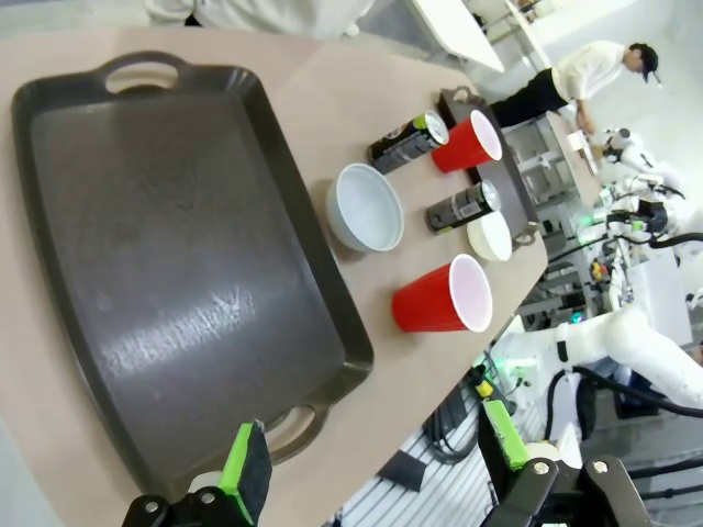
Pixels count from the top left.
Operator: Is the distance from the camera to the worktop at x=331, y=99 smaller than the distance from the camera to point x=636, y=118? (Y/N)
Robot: Y
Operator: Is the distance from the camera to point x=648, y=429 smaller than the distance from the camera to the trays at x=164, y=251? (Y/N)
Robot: N
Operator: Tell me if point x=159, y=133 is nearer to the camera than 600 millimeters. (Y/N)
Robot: Y
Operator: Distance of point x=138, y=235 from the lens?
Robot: ~32.1 centimeters
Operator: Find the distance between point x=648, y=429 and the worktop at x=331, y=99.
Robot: ~383.1 centimeters
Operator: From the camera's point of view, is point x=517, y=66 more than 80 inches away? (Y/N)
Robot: Y
